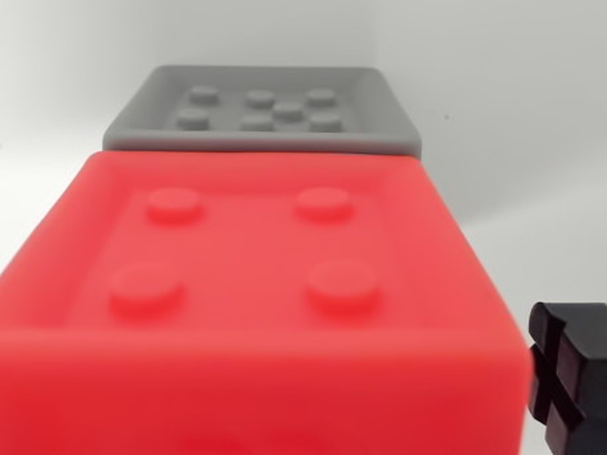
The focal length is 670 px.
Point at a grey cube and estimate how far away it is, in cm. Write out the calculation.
Pixel: (216, 109)
Endpoints: (127, 105), (404, 113)
Apparent size = √((404 - 127)² + (113 - 105)²) = 277 px
Physical size ≈ 5.2 cm
Depth = focal length · physical size / apparent size = 670 · 5.2 / 277 = 12.6 cm
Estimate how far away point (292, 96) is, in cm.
14.5
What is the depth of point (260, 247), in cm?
8.0
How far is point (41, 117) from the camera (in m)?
0.165
